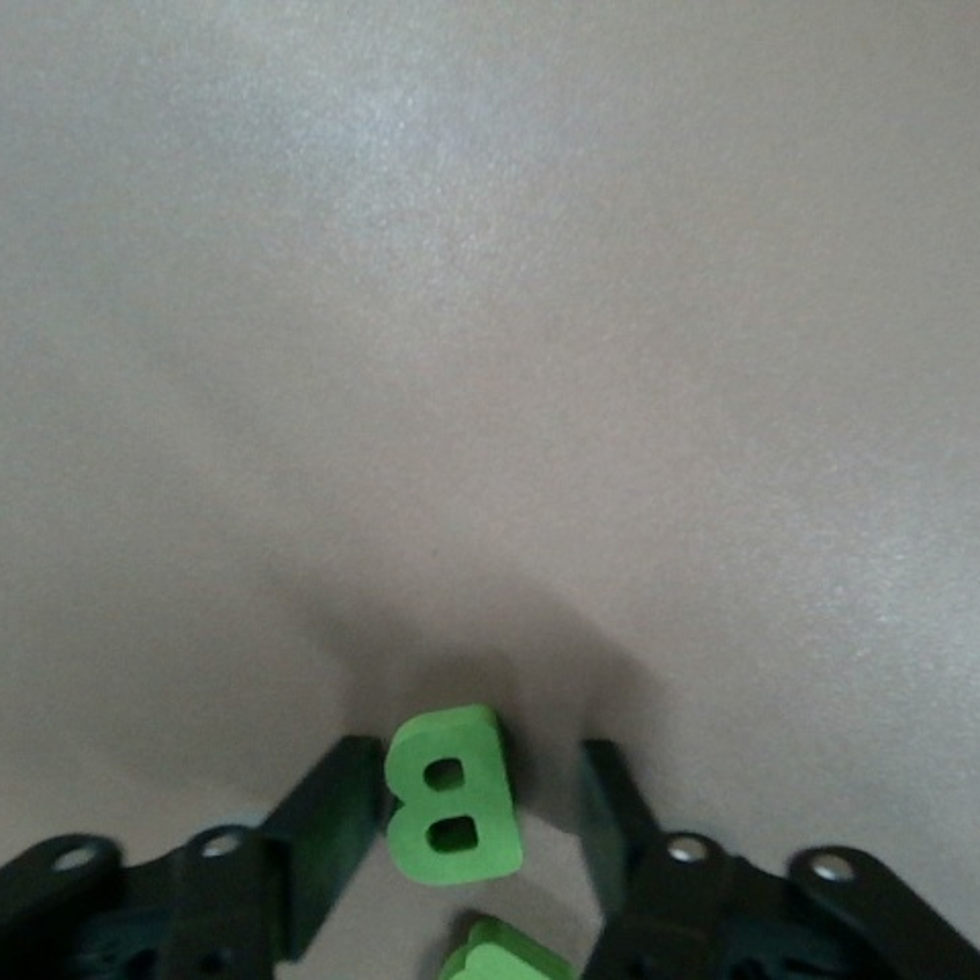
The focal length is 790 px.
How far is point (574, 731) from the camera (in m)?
0.15
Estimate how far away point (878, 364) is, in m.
0.14
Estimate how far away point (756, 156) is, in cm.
14.1
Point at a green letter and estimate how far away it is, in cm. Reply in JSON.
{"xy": [454, 831], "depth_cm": 15.3}
